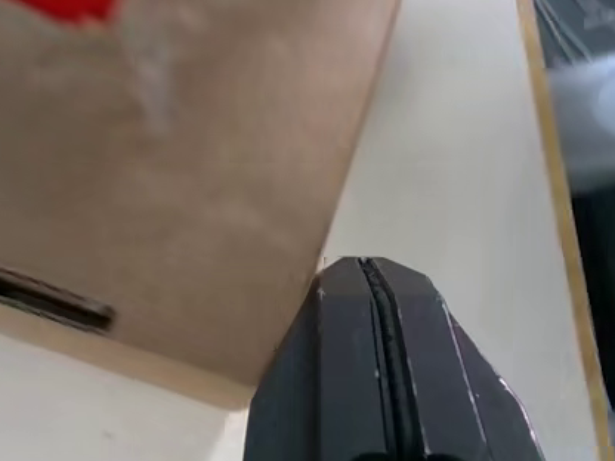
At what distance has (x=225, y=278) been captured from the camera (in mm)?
90

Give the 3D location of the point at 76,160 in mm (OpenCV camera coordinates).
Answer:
(-36, -11, 92)

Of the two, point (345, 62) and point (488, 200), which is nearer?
point (345, 62)

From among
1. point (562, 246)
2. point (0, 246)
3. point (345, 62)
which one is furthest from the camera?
point (562, 246)

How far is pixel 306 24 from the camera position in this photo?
0.115 meters

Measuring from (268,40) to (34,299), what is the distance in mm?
61

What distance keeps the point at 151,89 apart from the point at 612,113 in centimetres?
37.4

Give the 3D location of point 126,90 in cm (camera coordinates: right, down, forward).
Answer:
(-3.0, -2.3, 9.8)

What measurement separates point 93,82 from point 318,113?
0.128 feet

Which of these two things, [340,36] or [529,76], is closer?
[340,36]

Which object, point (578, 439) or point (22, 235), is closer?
point (22, 235)

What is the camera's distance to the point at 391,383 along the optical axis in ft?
0.208

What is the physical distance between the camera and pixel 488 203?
16.8 cm

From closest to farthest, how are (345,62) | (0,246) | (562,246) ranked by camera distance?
(0,246) → (345,62) → (562,246)

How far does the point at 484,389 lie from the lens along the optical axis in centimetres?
6.3

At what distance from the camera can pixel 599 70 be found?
15.88 inches

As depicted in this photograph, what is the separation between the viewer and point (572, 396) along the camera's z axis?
154 millimetres

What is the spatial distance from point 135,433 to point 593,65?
1.325 ft

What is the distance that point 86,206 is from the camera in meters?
0.089

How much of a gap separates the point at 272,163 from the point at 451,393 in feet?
0.173

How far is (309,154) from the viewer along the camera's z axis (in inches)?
4.10

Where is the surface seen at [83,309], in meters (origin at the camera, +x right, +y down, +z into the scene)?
(-0.033, 0.012, 0.085)
